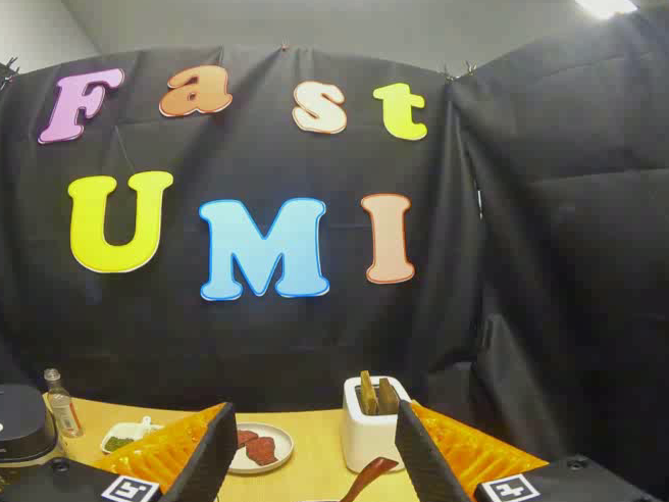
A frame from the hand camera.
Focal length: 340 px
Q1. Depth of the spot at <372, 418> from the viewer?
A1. The depth is 50.1 cm.

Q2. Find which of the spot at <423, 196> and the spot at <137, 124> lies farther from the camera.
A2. It would be the spot at <423, 196>.

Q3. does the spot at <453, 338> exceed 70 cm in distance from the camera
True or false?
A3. True.

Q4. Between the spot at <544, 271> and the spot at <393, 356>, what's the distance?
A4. I'd say 57.0 cm.

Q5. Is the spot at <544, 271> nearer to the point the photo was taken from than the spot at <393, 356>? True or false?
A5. True.

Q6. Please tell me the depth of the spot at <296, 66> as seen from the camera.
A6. Roughly 103.4 cm from the viewpoint.

